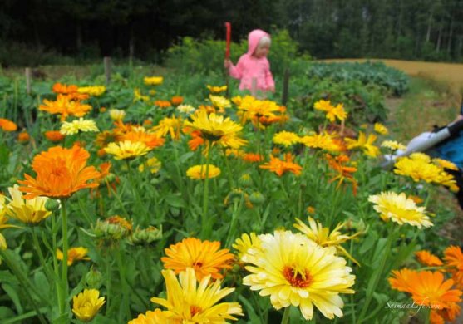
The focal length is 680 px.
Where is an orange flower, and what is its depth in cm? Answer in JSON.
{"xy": [59, 174], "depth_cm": 48.9}
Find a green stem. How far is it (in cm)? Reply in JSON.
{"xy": [64, 262], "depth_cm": 50.6}
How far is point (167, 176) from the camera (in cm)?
74.1
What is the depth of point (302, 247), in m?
0.486
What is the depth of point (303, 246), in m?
0.486
